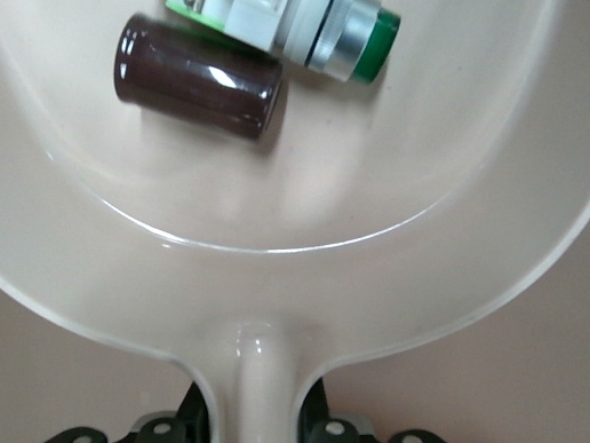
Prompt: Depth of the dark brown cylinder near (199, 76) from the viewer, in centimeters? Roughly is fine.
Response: Approx. 18cm.

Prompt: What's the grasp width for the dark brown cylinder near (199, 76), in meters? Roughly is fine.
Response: Approx. 0.03m.

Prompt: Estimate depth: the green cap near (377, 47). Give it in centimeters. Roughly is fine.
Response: Approx. 16cm.

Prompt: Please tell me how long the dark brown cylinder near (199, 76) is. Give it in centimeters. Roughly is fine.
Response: Approx. 6cm.

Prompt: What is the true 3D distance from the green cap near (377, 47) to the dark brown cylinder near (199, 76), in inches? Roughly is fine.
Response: Approx. 3in.

